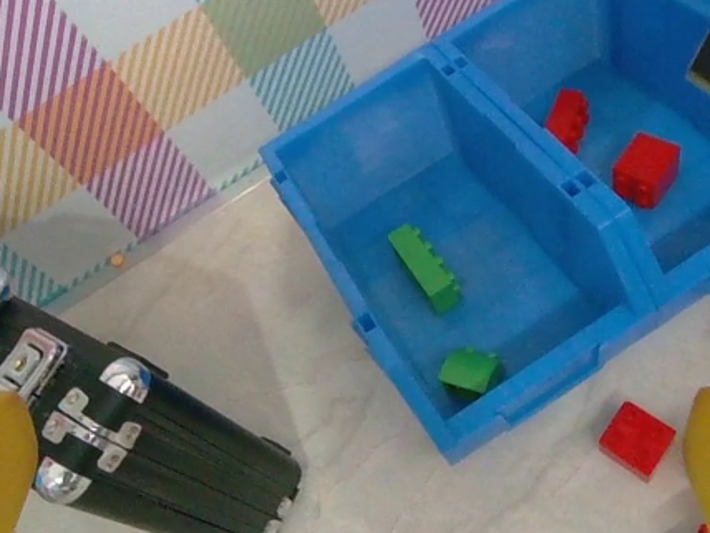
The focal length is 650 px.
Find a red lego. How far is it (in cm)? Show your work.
Position in the image: (636, 439)
Endpoints: (621, 463), (651, 417)
Apparent size = √((651 − 621)² + (463 − 417)²) = 55 px
Physical size ≈ 3.2 cm
Distance = focal length × physical size ÷ apparent size = 650 × 3.2 ÷ 55 = 37.8 cm
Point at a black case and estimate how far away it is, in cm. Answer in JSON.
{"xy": [138, 455], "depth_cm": 29.1}
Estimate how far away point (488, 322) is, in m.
0.463
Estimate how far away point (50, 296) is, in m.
0.641
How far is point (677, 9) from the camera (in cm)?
43.9
